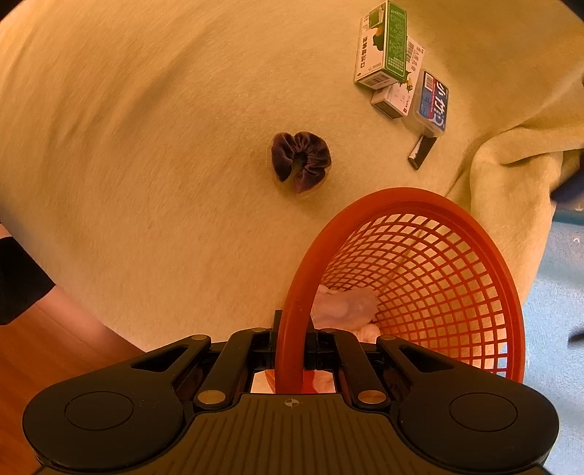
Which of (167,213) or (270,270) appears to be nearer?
(167,213)

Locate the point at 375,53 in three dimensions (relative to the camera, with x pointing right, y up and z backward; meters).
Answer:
(0.089, 0.215, -0.229)

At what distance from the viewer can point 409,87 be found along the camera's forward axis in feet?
0.86

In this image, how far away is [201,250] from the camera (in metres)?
0.25

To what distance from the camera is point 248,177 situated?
0.25 m

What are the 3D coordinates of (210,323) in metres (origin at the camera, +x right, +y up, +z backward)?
(-0.086, -0.076, -0.267)

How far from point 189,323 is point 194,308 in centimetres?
1.9

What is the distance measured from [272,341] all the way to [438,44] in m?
0.44

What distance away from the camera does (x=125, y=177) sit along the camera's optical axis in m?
0.20

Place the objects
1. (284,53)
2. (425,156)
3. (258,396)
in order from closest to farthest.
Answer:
1. (258,396)
2. (284,53)
3. (425,156)

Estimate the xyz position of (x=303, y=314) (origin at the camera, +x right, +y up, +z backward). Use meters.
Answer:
(0.004, -0.022, -0.093)

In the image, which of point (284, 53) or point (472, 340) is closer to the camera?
point (472, 340)

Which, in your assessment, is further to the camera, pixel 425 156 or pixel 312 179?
pixel 425 156

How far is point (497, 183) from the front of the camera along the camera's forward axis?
30.1 centimetres

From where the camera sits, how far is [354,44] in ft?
0.83

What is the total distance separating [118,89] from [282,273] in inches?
9.79

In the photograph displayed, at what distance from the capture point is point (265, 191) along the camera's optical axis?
0.836 feet

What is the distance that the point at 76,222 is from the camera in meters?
0.19

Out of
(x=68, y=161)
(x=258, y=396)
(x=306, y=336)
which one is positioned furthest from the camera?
(x=68, y=161)

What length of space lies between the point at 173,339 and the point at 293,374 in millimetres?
217

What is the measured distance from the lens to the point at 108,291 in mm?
221

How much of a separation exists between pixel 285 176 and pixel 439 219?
5.43 inches

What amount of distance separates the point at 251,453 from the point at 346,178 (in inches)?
10.98
